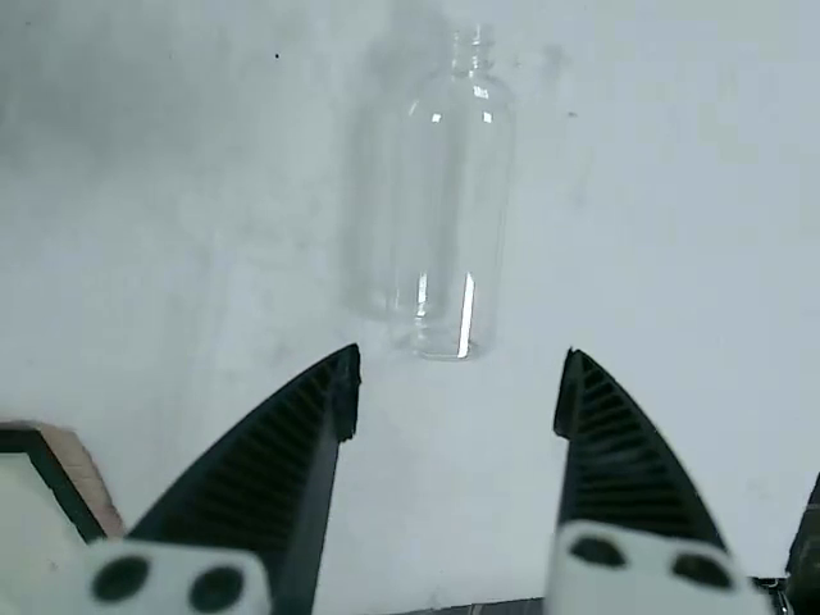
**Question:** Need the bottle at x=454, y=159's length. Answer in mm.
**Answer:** 121 mm.

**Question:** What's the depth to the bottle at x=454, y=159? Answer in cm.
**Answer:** 21.3 cm.

